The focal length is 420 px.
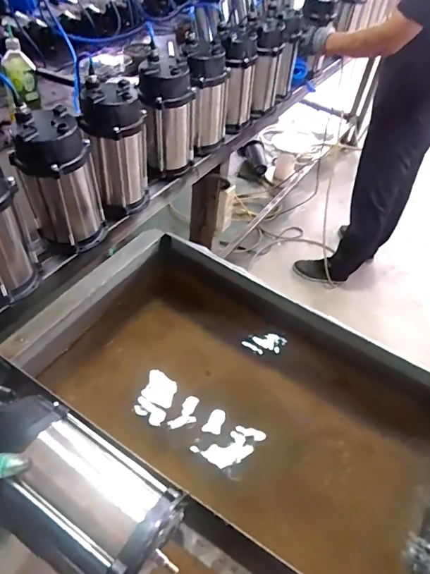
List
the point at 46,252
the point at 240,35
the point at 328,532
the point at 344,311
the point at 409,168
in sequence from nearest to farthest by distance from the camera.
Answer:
1. the point at 328,532
2. the point at 46,252
3. the point at 240,35
4. the point at 409,168
5. the point at 344,311

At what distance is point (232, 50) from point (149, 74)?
0.268 metres

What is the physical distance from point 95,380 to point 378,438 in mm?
587

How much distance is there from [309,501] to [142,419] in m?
0.355

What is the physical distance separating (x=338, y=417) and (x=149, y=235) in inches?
21.70

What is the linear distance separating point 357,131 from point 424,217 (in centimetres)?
69.6

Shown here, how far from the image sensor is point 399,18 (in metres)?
1.109

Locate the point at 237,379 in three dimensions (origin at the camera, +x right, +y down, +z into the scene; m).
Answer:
(0.050, 0.201, 0.911)

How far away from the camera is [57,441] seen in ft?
1.682

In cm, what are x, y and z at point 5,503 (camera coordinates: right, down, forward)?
(-25.5, 26.4, 51.2)

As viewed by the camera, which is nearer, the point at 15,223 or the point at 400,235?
the point at 15,223

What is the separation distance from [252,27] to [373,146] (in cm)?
63.8

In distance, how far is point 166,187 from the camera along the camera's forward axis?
40.65 inches

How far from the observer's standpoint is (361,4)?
154.2 centimetres

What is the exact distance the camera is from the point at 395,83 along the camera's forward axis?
1327mm

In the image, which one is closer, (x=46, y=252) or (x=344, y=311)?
(x=46, y=252)

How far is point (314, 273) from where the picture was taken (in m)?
1.914

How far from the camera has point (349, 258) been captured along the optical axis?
1.805m

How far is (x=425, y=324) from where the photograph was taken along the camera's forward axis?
184.9 cm

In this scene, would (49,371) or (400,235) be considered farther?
(400,235)

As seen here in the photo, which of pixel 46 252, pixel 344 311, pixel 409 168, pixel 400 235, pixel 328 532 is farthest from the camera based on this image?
pixel 400 235

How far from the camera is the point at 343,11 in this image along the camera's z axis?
152.3 centimetres

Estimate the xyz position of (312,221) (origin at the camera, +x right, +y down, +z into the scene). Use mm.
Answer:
(494, -330, 2131)
